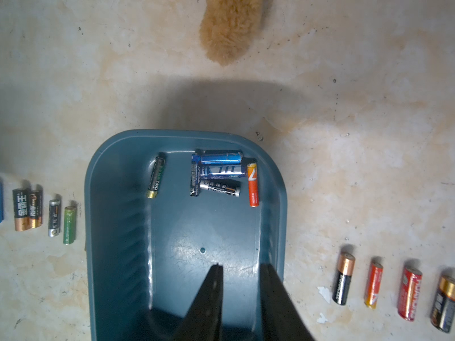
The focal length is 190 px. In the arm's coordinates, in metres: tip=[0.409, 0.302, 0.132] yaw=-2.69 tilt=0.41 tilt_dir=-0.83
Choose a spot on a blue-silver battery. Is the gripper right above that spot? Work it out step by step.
Blue-silver battery: at (228, 158)
Spot straight below the gripper: (250, 210)
Gap right in the image ≈ -0.022 m
Gap up in the image ≈ 0.053 m
Image right, in the arm's axes = (cos(yaw), sin(yaw)) = (cos(-2.69), sin(-2.69)) = (-0.900, -0.436)
Image up, in the arm's axes = (-sin(yaw), cos(yaw)) = (0.436, -0.900)
Move = gap right · image right + gap up · image up = -0.022 · (-0.900, -0.436) + 0.053 · (0.436, -0.900) = (0.043, -0.038) m
New position = tip + move = (0.409, 0.302) + (0.043, -0.038) = (0.452, 0.264) m
Length of the move = √(0.043² + (-0.038)²) = 0.057 m
Lined up (within 0.02 m)? 0.057 ≥ 0.02, so no
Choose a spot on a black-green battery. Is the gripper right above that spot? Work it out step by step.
Black-green battery: at (70, 210)
Spot straight below the gripper: (250, 210)
Gap right in the image ≈ -0.214 m
Gap up in the image ≈ -0.007 m
Image right, in the arm's axes = (cos(yaw), sin(yaw)) = (cos(-2.69), sin(-2.69)) = (-0.900, -0.436)
Image up, in the arm's axes = (-sin(yaw), cos(yaw)) = (0.436, -0.900)
Move = gap right · image right + gap up · image up = -0.214 · (-0.900, -0.436) + (-0.007) · (0.436, -0.900) = (0.190, 0.100) m
New position = tip + move = (0.409, 0.302) + (0.190, 0.100) = (0.599, 0.402) m
Length of the move = √(0.190² + 0.100²) = 0.215 m
Lined up (within 0.02 m)? 0.215 ≥ 0.02, so no
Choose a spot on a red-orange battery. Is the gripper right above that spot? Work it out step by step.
Red-orange battery: at (376, 268)
Spot straight below the gripper: (250, 210)
Gap right in the image ≈ 0.128 m
Gap up in the image ≈ -0.050 m
Image right, in the arm's axes = (cos(yaw), sin(yaw)) = (cos(-2.69), sin(-2.69)) = (-0.900, -0.436)
Image up, in the arm's axes = (-sin(yaw), cos(yaw)) = (0.436, -0.900)
Move = gap right · image right + gap up · image up = 0.128 · (-0.900, -0.436) + (-0.050) · (0.436, -0.900) = (-0.137, -0.011) m
New position = tip + move = (0.409, 0.302) + (-0.137, -0.011) = (0.272, 0.291) m
Length of the move = √((-0.137)² + (-0.011)²) = 0.137 m
Lined up (within 0.02 m)? 0.137 ≥ 0.02, so no
